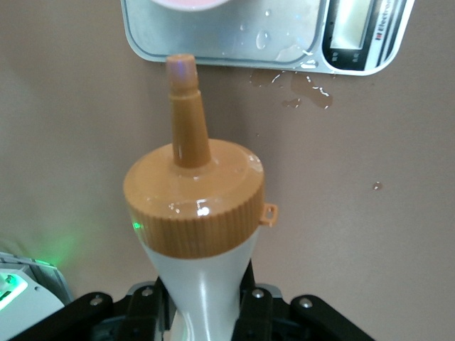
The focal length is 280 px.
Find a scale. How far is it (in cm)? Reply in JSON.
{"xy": [342, 37], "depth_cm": 19.4}
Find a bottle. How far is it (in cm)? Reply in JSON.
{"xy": [193, 191], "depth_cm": 9.2}
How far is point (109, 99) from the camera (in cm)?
28.7
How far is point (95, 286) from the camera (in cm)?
47.7
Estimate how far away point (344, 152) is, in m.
0.255
